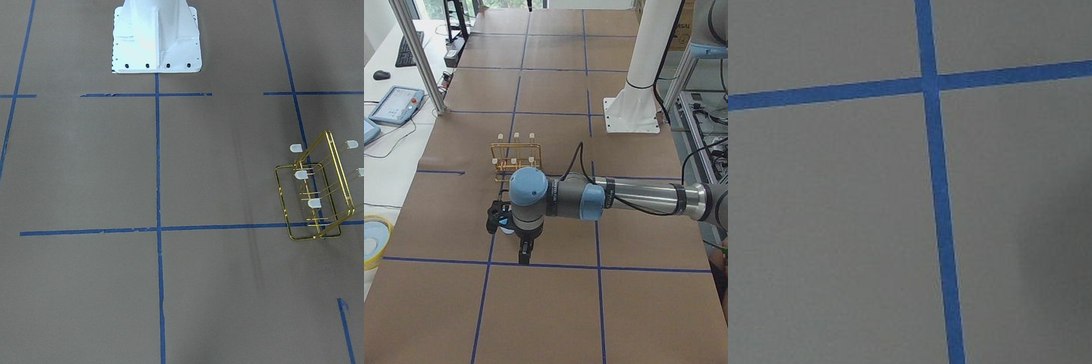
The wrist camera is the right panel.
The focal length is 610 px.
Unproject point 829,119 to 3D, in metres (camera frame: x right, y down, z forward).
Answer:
(-0.051, -0.040, 0.388)

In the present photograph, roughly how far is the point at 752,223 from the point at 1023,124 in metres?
0.183

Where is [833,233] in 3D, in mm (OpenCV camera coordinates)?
(-49, 33, 383)

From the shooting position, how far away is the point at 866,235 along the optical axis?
1.257 ft

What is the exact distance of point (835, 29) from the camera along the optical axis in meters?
0.393

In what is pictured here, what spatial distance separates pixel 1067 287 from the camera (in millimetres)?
381

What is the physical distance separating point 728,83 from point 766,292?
0.447 ft

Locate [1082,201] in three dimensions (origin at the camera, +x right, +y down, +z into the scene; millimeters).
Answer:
(108, 12, 384)

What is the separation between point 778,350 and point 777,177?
109 mm

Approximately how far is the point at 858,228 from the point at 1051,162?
12.9cm

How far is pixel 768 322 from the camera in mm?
380

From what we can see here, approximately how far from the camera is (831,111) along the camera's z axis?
0.389 m

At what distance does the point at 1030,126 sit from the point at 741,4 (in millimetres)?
202

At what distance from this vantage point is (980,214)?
38.4 cm

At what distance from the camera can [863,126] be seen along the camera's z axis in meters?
0.388

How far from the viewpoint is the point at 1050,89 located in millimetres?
390

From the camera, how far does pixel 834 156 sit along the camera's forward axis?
387mm

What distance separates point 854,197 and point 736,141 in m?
0.083
